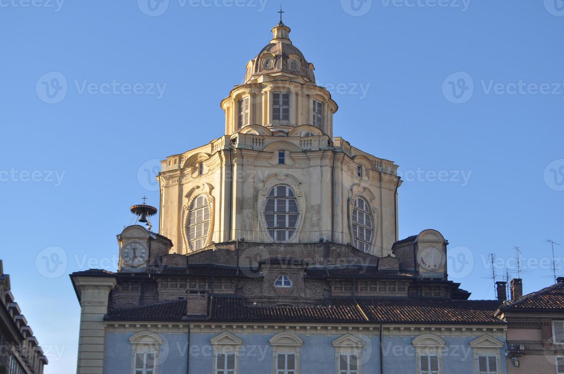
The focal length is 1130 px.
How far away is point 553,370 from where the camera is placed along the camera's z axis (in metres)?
60.6

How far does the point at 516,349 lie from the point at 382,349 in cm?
716

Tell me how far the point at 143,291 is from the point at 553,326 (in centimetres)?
2418

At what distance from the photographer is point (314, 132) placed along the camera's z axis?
78.9 metres

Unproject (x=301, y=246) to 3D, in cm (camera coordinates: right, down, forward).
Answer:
(128, 386, 7362)

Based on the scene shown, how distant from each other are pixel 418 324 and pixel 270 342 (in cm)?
803

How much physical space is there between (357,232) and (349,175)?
401cm

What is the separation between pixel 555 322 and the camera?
6141 cm

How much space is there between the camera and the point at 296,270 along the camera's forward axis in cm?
6756

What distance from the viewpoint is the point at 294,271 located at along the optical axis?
6756 cm

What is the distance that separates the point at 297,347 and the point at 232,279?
9.12 meters

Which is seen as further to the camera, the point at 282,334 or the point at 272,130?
the point at 272,130

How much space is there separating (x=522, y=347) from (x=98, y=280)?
2313cm

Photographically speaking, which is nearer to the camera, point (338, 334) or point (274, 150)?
point (338, 334)

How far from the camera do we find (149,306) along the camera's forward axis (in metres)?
63.0

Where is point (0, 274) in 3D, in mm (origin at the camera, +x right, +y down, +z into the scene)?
(-16385, 5090, 66125)

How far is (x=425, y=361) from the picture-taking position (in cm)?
6075

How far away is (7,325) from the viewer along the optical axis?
209 feet

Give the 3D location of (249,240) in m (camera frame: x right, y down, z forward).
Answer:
(-2.13, 3.47, 73.94)

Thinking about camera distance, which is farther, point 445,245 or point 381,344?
point 445,245

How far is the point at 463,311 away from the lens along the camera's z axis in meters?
63.3
